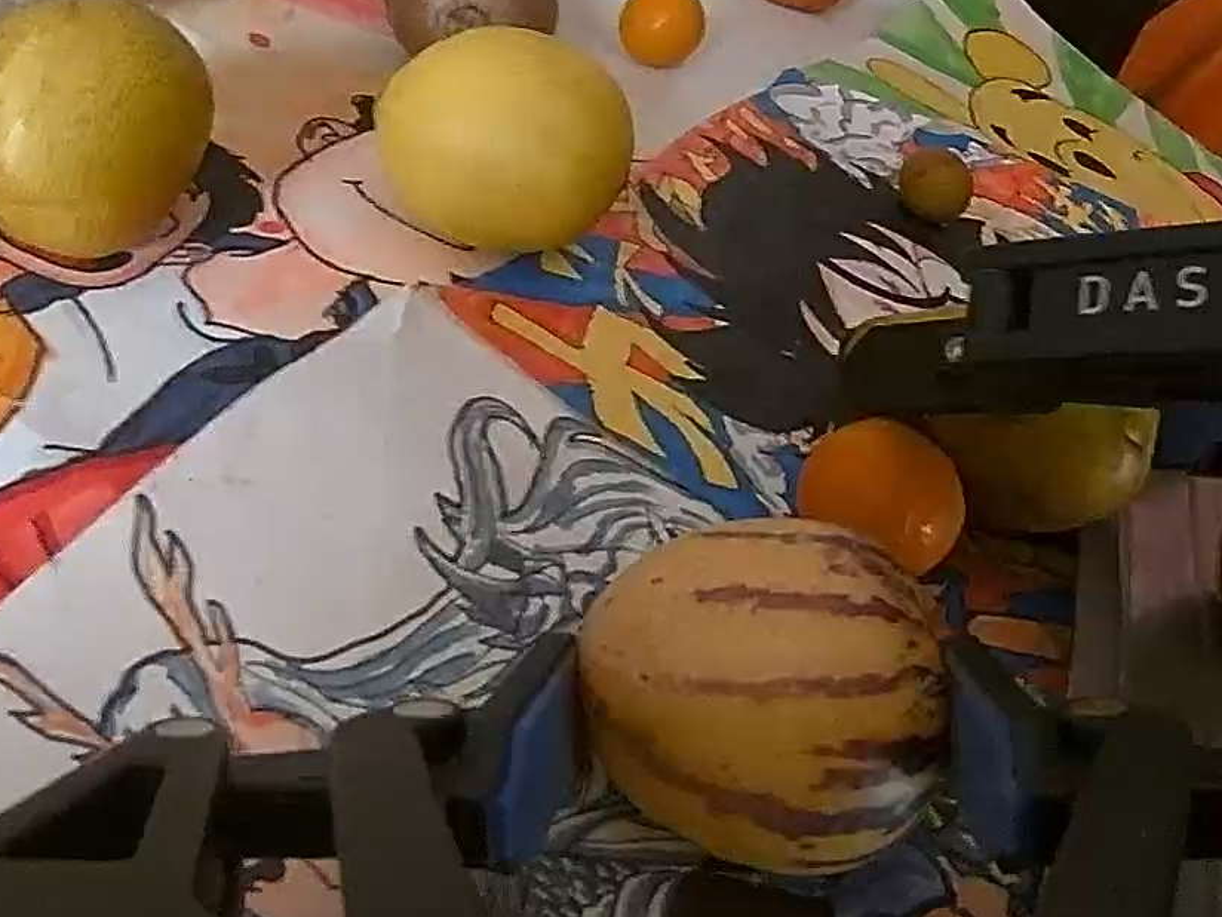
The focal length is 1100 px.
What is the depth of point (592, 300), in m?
0.26
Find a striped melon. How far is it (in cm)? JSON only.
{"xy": [768, 693], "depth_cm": 12.4}
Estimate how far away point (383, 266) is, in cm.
24.2
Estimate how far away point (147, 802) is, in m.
0.08
